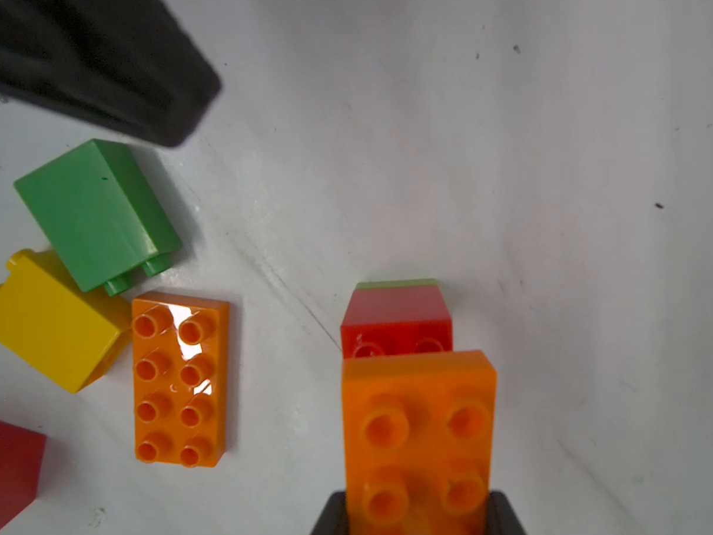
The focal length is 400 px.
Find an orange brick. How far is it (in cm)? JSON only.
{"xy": [418, 402], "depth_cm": 7.7}
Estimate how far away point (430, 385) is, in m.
0.077
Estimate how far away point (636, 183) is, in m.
0.151
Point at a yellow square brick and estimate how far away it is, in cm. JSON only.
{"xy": [65, 328], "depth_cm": 13.8}
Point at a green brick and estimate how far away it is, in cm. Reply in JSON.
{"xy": [92, 202], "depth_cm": 12.9}
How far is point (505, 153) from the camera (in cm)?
14.6
